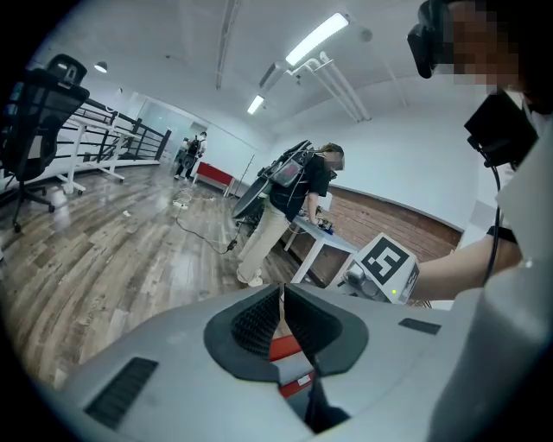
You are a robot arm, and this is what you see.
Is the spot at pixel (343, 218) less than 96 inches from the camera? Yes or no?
yes

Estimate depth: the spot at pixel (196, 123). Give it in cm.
379.6 centimetres or so.

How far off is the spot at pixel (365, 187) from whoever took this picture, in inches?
The camera is 59.6 inches from the spot at pixel (365, 187).

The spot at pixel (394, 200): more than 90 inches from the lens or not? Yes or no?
no

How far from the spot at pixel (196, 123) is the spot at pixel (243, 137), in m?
It's about 1.984 metres.

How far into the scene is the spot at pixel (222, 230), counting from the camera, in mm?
Somewhere near 1912 millimetres.

